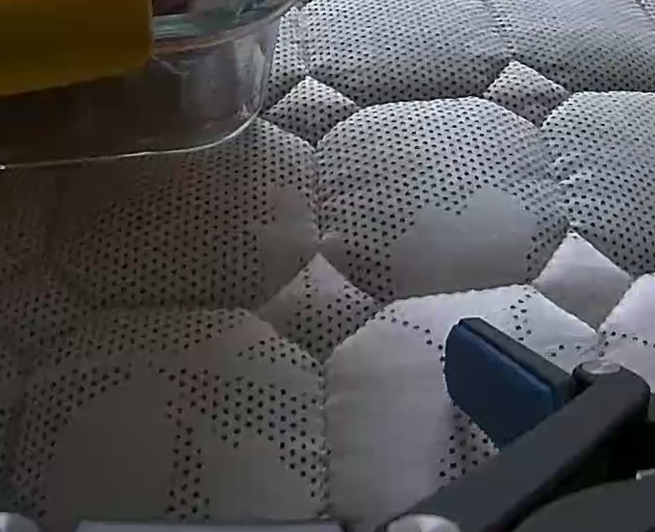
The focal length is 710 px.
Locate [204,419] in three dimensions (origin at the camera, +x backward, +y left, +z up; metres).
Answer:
(-0.156, 0.026, -0.035)

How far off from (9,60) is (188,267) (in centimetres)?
7.1

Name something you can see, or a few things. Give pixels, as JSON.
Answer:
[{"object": "box", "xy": [58, 105]}]

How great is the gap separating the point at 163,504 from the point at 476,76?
16.3cm

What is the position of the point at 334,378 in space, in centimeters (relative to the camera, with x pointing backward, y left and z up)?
(-16.8, -0.2, -2.7)

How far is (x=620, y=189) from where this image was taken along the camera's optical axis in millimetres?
202

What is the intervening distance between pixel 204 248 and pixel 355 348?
48mm

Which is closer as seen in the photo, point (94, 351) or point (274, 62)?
point (94, 351)

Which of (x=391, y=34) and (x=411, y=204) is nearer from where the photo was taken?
(x=411, y=204)

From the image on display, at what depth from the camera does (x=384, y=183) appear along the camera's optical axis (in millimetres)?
200

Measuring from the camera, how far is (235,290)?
0.182 m

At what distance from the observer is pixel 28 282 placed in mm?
174

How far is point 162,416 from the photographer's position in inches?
6.13

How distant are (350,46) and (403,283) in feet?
0.309

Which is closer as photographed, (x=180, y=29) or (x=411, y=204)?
(x=180, y=29)

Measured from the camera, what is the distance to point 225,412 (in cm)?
15.9

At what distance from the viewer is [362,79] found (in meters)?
0.228

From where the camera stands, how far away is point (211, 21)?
15.4 centimetres
